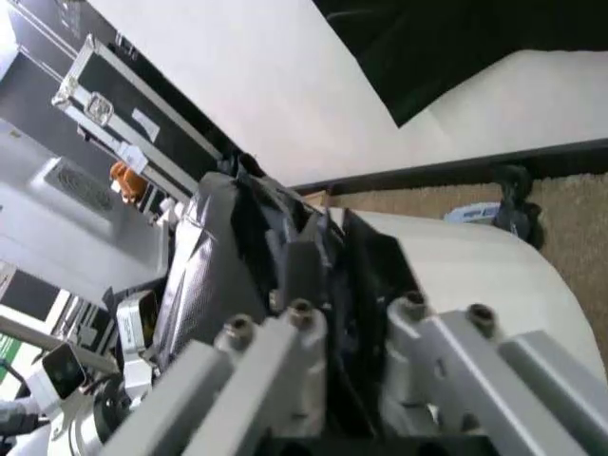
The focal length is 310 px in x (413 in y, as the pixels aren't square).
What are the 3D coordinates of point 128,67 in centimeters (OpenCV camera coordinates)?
(-68.0, -48.0, 121.6)

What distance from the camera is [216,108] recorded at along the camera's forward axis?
34.34 inches

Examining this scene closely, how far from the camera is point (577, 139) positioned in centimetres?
43.9

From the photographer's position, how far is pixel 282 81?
64.6cm

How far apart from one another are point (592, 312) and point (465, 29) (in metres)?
0.324

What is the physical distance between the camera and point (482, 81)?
439 mm

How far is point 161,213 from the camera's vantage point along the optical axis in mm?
2477

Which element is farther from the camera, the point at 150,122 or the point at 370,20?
the point at 150,122

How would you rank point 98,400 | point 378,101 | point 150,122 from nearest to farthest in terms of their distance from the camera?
point 98,400
point 378,101
point 150,122

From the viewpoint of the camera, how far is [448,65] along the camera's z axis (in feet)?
1.337

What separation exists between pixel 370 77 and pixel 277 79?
0.845 ft

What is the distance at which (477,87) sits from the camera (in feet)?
1.483

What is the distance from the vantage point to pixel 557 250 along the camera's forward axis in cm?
46.0

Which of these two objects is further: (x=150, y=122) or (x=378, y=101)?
(x=150, y=122)

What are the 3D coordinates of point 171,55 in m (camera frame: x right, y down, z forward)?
(-0.322, -0.326, 0.768)

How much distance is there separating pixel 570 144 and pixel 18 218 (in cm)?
204.3

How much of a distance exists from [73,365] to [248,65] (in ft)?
1.689

